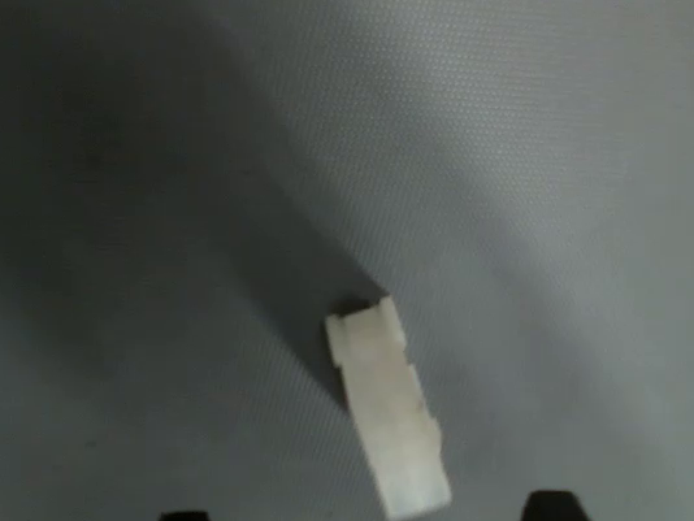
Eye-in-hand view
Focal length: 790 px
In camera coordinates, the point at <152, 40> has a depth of 11.0 cm.
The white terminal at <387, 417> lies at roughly 11.6 cm from the camera.
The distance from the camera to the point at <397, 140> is 12.1 cm.
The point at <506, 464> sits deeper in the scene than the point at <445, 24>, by 3.3 cm.
